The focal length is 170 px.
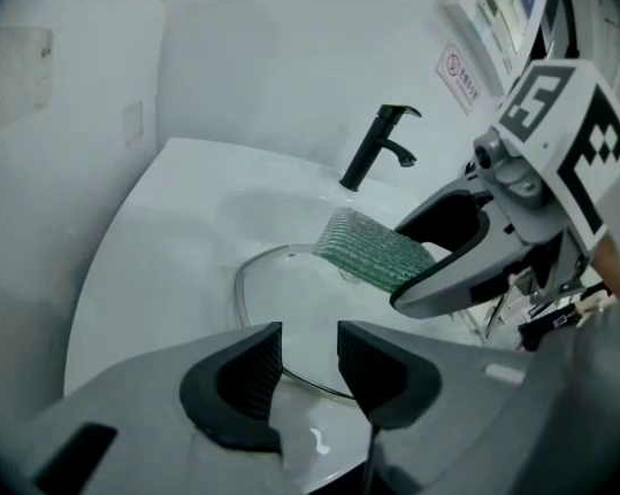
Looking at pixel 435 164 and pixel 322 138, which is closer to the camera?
pixel 322 138

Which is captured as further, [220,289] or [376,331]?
[220,289]

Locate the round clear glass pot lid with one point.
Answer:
[285,292]

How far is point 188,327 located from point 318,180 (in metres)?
0.301

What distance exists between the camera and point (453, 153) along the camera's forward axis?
1.574 feet

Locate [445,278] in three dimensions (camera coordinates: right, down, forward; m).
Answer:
(0.083, 0.020, 0.090)

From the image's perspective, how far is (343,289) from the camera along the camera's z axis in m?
0.322

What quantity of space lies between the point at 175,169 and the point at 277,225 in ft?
0.563

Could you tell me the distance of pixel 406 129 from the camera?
380mm

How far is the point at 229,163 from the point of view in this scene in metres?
0.235

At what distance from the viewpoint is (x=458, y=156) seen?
0.497 m

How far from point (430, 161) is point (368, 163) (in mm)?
358

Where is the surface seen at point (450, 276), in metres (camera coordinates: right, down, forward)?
(0.085, 0.018, 0.088)

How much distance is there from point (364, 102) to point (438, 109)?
273 millimetres

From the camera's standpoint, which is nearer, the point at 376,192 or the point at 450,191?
the point at 450,191

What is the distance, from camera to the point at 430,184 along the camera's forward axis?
558mm

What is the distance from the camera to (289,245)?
0.314m

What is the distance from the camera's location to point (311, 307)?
0.272 m
